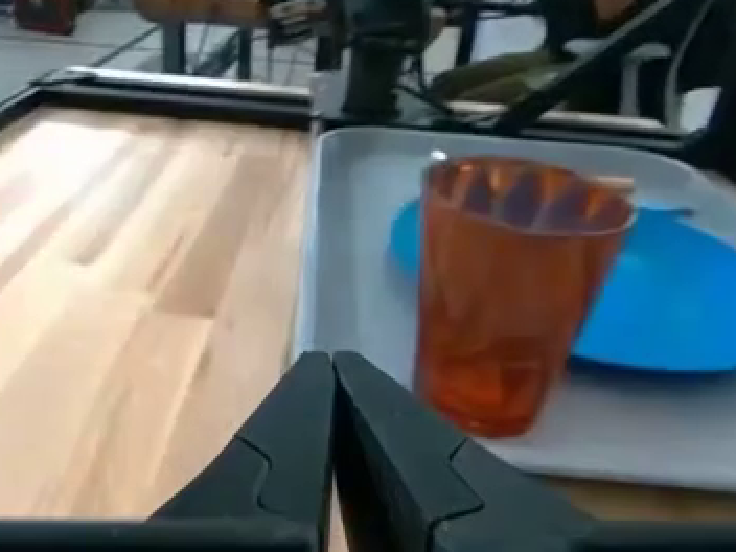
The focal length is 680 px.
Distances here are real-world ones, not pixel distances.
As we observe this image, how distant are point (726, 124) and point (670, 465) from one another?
0.521m

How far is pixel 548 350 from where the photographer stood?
317mm

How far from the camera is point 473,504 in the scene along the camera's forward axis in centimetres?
6.2

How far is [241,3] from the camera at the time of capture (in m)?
1.634

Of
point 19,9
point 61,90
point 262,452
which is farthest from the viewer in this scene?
point 19,9

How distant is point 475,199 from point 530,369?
0.283 feet

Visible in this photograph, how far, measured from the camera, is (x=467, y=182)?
13.50 inches

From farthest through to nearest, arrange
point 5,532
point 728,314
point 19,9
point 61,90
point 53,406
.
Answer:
1. point 19,9
2. point 61,90
3. point 728,314
4. point 53,406
5. point 5,532

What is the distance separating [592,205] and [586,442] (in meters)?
0.114

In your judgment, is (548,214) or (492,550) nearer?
(492,550)

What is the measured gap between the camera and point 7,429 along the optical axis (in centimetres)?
29.9

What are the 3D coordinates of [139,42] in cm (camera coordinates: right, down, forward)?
(-153.0, -156.1, 433.6)

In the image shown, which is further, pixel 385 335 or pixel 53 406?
pixel 385 335

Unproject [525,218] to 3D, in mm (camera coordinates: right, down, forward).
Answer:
(76, -29, 348)

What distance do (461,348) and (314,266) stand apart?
135 mm

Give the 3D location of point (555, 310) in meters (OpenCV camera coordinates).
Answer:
(0.078, 0.015, 0.302)

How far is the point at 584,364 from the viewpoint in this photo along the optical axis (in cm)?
40.0

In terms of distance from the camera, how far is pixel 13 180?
21.16 inches

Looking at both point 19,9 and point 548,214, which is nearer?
point 548,214

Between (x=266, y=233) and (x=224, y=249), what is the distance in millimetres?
42

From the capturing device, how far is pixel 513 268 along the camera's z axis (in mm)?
289

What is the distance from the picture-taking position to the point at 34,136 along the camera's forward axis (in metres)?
0.630

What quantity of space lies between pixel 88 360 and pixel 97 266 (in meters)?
0.106
